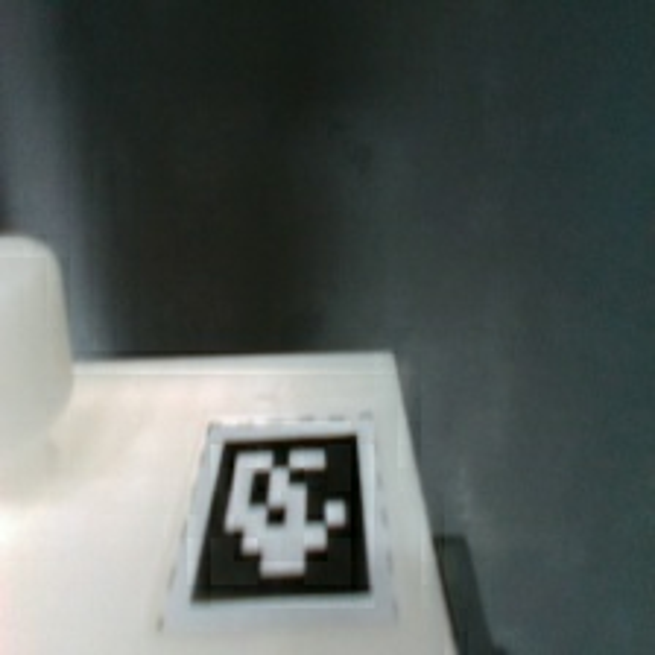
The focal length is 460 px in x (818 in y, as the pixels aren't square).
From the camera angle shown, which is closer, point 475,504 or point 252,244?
point 252,244

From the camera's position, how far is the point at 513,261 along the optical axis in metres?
0.131

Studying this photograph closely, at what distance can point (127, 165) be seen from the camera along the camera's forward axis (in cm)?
12.1

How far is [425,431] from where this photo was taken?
5.63 inches

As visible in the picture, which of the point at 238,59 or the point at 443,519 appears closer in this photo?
the point at 238,59

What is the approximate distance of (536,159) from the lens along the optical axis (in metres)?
0.124

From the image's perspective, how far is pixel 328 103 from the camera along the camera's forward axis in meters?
0.119

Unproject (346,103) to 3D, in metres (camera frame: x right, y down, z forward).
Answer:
(0.004, -0.032, 0.119)

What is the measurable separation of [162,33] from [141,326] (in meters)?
0.046

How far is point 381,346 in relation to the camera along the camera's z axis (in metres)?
0.136

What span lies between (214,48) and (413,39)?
50mm

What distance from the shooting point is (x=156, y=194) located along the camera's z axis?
12.3 cm

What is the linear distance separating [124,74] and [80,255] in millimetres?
32

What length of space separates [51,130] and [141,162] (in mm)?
23

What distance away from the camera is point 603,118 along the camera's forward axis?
122mm

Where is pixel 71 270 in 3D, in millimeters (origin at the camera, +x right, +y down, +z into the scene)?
(-71, -8, 127)

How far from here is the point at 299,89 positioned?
118 millimetres

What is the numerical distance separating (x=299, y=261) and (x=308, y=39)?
33 millimetres

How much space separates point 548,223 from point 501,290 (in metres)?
0.016

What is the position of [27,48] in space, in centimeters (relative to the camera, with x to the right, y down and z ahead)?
(-7.5, -3.8, 11.4)
